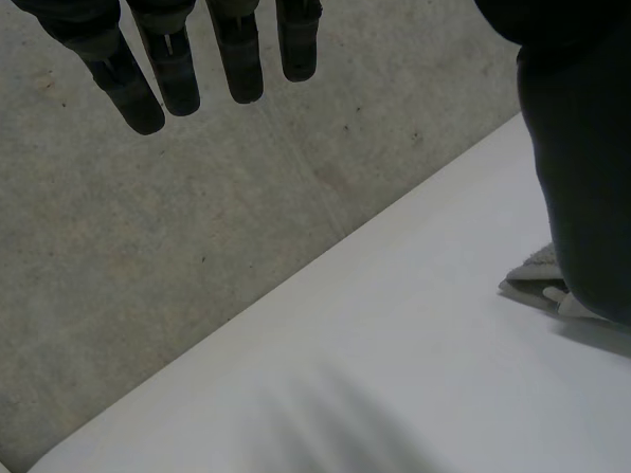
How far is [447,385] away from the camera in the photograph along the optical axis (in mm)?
271

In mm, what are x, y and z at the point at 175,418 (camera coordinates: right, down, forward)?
(-147, 191, 432)

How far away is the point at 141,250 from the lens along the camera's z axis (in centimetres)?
58.6

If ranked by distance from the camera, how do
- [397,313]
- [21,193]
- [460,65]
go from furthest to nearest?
[460,65], [21,193], [397,313]

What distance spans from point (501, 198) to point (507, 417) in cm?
32.1

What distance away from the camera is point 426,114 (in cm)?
74.3

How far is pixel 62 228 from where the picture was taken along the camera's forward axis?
1.798ft

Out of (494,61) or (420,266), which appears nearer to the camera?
(420,266)

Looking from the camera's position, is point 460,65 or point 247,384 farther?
point 460,65

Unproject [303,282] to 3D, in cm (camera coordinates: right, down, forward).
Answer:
(-1.8, 6.6, 60.6)

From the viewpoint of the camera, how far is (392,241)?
55.6 centimetres

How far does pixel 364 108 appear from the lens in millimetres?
699

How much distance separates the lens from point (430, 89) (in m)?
0.743

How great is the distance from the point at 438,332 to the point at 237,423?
0.622 feet

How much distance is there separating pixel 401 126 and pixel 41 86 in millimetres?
542

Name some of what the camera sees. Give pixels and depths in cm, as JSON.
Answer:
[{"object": "towel", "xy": [537, 269], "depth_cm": 28.7}]

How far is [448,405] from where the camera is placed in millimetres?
256

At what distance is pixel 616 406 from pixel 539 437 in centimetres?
3.8
